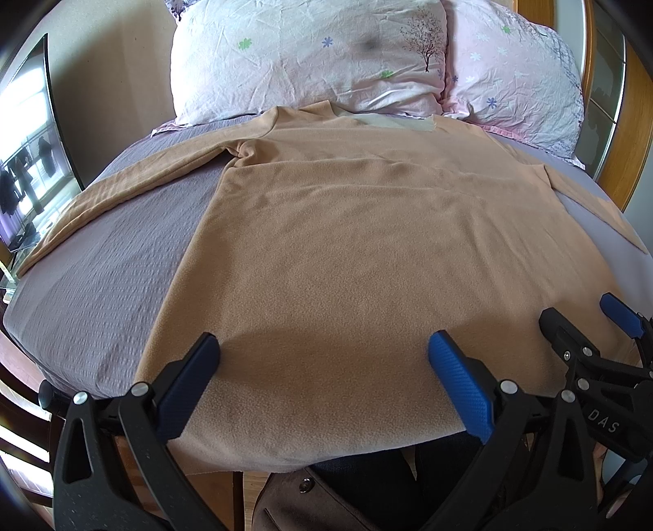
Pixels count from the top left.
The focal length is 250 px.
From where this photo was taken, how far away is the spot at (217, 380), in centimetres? 9.5 centimetres
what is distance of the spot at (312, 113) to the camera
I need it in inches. 13.5 inches
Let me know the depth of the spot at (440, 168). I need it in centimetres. 21.7 centimetres
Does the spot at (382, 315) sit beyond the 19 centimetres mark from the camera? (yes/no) No
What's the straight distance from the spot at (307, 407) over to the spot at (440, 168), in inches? 9.2 inches
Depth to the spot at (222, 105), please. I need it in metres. 0.335 metres
